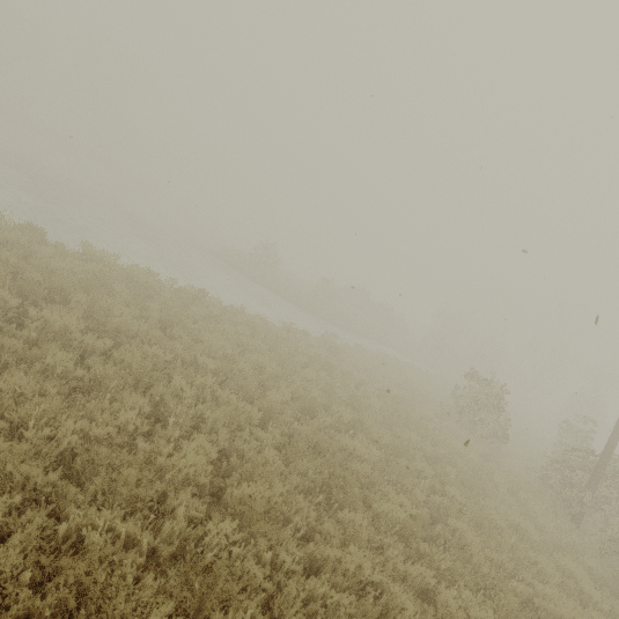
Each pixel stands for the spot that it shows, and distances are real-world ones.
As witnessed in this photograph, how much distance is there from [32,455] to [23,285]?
4.56 metres

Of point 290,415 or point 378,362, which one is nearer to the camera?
point 290,415

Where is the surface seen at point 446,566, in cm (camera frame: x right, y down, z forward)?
(227, 427, 577)

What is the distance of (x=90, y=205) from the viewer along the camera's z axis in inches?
900

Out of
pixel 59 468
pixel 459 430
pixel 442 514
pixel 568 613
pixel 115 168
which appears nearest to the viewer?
pixel 59 468

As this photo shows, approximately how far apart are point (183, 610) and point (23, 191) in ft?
65.9

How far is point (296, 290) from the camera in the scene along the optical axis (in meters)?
30.0

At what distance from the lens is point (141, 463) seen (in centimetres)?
490

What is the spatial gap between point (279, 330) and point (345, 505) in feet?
29.2

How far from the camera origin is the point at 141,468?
4967 mm

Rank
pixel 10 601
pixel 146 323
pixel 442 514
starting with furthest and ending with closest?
1. pixel 146 323
2. pixel 442 514
3. pixel 10 601

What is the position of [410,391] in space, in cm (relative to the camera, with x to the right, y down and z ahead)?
(453, 372, 1612)

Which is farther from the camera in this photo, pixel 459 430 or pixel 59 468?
pixel 459 430

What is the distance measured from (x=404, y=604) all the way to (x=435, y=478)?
5.14m

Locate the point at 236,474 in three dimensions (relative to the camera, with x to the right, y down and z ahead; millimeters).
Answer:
(-1079, 2492, 5467)

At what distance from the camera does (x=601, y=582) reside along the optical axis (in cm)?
805

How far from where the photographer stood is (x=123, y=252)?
16952 millimetres

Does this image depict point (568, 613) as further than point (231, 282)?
No

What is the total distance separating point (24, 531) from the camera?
3.44 m

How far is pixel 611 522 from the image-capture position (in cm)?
987

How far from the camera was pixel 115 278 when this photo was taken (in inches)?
458
